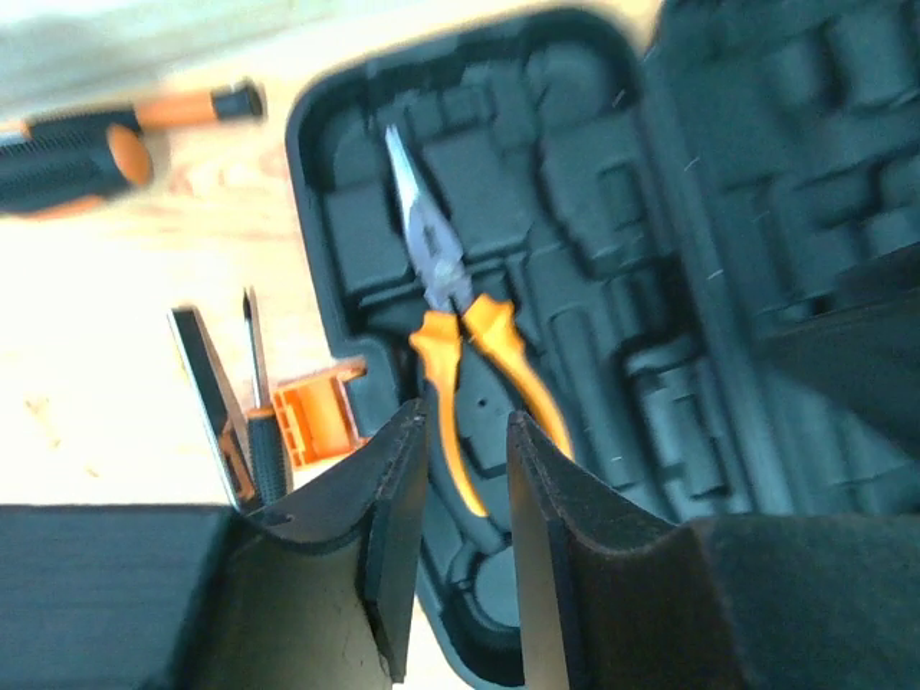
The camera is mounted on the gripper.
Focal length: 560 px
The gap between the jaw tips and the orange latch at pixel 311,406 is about 4.4 in.
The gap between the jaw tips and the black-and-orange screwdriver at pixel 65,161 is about 7.3 in.
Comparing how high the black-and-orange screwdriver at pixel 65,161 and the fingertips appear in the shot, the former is higher.
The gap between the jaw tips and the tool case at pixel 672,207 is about 5.2 in.
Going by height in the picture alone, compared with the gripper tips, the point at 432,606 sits lower.
